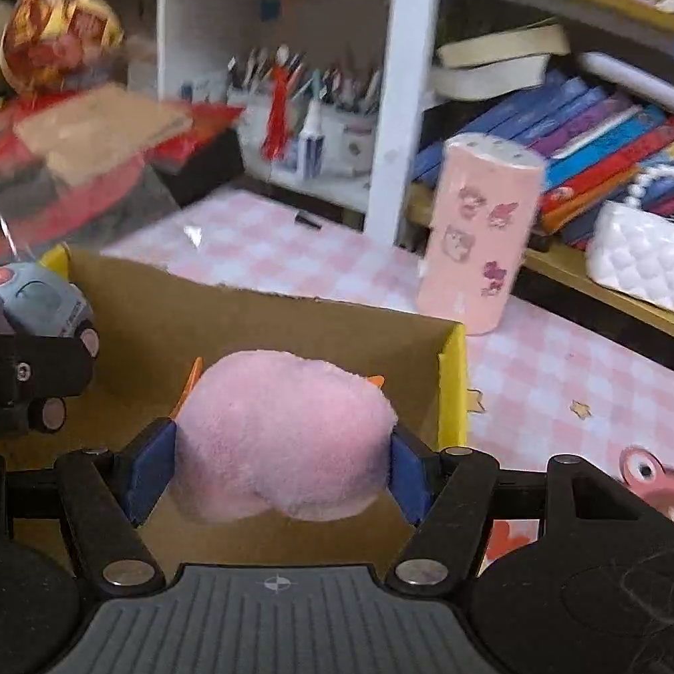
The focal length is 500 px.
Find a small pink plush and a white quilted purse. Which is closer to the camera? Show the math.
Small pink plush: at (286, 433), depth ≈ 12.0 cm
White quilted purse: at (642, 255), depth ≈ 39.7 cm
Compare the depths: 12.0 < 39.7
Closer: small pink plush
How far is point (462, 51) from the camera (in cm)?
45.2
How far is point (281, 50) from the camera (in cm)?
51.6
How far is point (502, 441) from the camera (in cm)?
33.0
